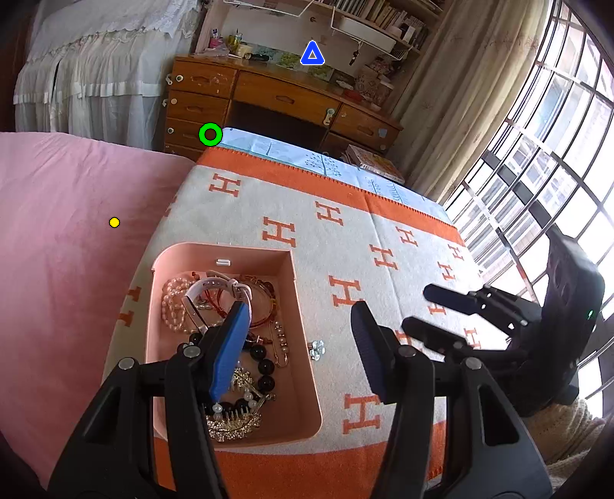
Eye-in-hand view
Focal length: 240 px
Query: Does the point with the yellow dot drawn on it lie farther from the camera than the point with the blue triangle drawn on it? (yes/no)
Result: no
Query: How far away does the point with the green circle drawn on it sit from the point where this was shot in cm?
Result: about 107.0 cm
